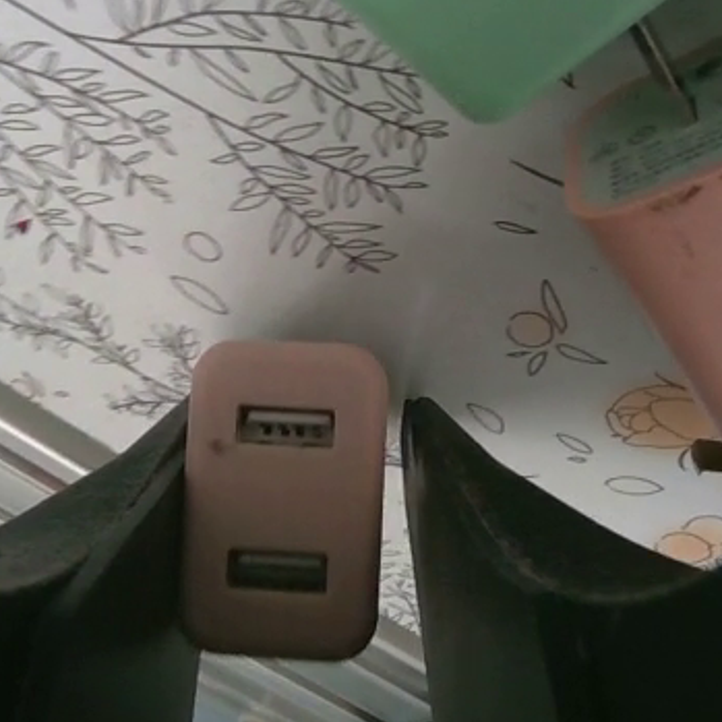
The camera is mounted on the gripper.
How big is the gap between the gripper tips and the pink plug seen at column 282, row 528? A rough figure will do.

That's about 41 mm.

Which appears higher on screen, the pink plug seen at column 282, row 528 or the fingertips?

In the photo, the fingertips appear higher than the pink plug seen at column 282, row 528.

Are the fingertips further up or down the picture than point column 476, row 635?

The fingertips are further up in the picture.

